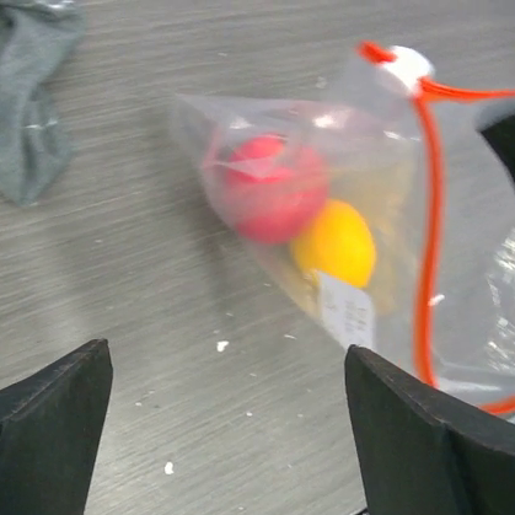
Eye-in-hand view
Relative to the yellow fruit @ (336, 246), the gripper is on the left.
Best lateral move for the gripper to line up with the red apple: right.
